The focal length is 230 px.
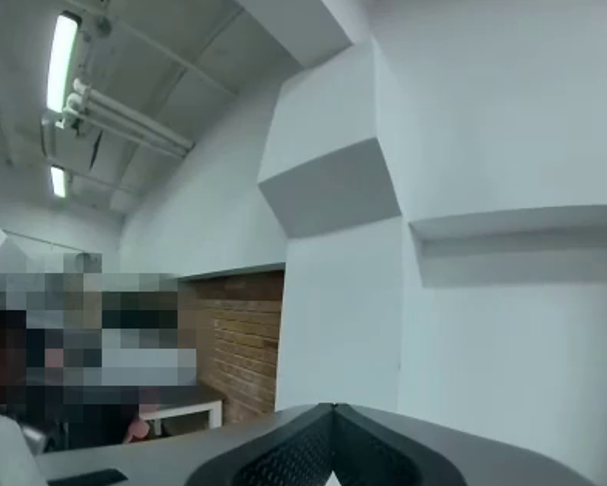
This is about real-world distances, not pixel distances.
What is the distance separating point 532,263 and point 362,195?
0.506 meters

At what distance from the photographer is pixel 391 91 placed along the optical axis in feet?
2.159

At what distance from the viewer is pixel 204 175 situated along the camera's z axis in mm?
1748

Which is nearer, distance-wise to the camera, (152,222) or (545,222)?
(545,222)

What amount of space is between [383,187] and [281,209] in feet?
1.104

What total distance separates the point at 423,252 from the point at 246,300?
91.4cm

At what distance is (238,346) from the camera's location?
1154mm

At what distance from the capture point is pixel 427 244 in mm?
669

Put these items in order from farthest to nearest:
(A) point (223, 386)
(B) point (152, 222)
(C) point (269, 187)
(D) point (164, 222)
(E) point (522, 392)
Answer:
(B) point (152, 222) → (D) point (164, 222) → (A) point (223, 386) → (C) point (269, 187) → (E) point (522, 392)

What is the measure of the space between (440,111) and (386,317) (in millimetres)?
651

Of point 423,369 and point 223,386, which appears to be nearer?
point 423,369

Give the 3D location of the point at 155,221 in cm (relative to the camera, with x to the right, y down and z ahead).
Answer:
(-160.4, -27.4, 242.0)

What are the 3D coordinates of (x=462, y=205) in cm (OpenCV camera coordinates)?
(38.2, -10.5, 49.4)

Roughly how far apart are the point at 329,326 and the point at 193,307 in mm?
1348

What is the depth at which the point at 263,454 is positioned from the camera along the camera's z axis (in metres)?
0.055

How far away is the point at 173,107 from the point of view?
86.30 inches

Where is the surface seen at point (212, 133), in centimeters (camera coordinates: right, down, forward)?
(-80.2, -96.4, 199.2)

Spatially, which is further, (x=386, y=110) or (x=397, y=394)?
(x=386, y=110)

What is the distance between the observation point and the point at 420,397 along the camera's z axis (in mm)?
506

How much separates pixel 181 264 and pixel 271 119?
1.091 metres

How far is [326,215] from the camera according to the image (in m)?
0.691

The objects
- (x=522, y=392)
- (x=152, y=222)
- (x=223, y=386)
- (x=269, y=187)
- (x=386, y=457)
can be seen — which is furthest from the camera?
(x=152, y=222)

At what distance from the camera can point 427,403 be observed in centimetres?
50.6
